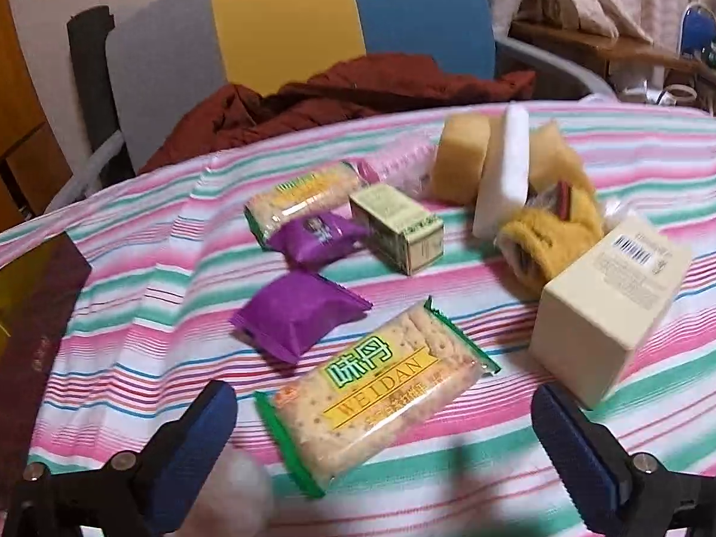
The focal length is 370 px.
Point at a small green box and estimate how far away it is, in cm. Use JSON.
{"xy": [398, 229], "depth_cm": 22.8}
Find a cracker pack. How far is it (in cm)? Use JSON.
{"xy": [379, 396], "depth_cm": 16.0}
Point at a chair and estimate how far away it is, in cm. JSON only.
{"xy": [289, 14], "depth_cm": 75.2}
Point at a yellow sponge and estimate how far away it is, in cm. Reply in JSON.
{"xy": [464, 156], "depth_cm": 25.4}
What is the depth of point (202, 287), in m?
0.257
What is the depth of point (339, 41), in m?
0.811
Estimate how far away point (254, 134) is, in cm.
52.7
